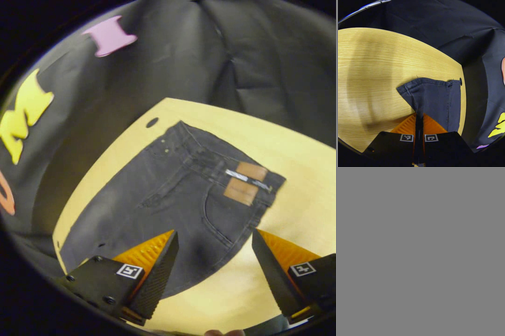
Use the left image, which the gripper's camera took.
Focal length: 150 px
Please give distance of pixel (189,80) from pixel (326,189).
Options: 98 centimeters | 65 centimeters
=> 65 centimeters
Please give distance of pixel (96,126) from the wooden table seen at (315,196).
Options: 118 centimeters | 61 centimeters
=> 61 centimeters
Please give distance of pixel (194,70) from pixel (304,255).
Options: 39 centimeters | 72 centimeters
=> 72 centimeters
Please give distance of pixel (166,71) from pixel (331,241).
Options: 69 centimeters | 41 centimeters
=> 69 centimeters
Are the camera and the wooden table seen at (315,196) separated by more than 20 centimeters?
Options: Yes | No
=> No
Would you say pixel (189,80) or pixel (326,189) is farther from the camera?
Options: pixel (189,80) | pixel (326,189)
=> pixel (189,80)
